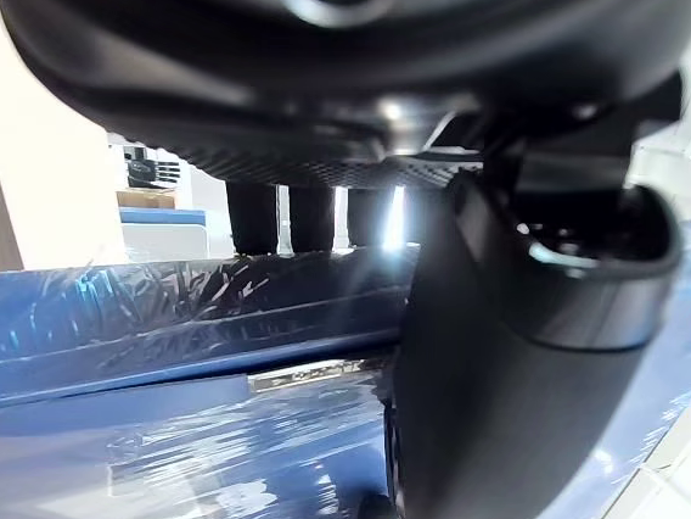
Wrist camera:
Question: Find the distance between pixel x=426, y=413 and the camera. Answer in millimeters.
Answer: Around 59 mm

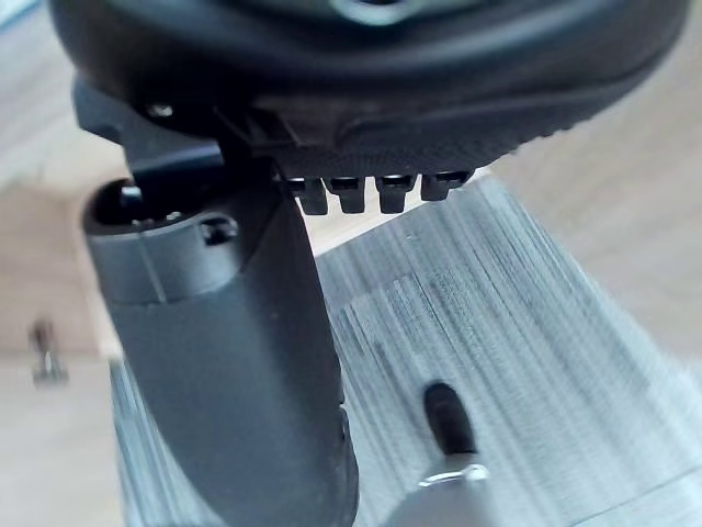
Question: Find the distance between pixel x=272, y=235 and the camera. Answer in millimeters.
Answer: Around 62 mm

